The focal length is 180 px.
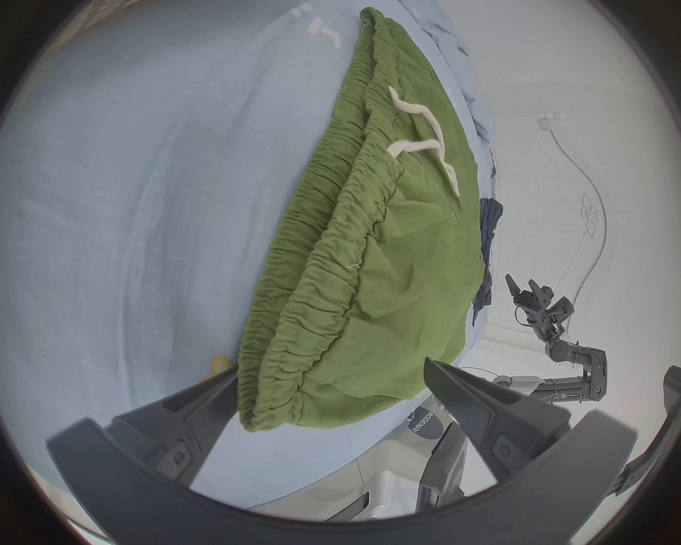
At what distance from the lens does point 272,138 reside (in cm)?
7.2

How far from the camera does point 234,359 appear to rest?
73 mm

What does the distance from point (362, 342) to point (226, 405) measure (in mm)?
70

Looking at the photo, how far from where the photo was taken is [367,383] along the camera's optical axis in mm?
104

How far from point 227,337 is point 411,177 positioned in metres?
0.138

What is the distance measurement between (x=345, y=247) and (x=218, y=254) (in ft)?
0.174

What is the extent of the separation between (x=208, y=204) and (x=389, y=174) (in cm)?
9.0

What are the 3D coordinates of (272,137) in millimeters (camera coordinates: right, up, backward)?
(-32, 64, -72)

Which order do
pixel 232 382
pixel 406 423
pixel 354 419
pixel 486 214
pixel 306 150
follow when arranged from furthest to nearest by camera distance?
pixel 486 214 → pixel 406 423 → pixel 354 419 → pixel 306 150 → pixel 232 382

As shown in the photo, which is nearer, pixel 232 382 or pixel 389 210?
pixel 232 382

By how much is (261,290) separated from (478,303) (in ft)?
2.198

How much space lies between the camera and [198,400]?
47 mm

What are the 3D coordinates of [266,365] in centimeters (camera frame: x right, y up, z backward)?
(-3.0, -3.8, -6.8)

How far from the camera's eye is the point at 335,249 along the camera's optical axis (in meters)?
0.077

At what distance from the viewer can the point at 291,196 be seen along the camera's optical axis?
84mm

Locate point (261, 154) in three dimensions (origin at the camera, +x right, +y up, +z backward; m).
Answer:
(-0.035, 0.054, -0.071)

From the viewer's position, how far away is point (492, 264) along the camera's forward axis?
0.775 meters

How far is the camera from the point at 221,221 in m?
0.065

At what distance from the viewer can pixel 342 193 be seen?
0.267 feet

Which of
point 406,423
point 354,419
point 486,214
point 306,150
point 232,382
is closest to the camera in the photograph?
point 232,382

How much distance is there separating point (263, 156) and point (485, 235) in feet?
2.230

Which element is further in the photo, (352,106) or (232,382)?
(352,106)
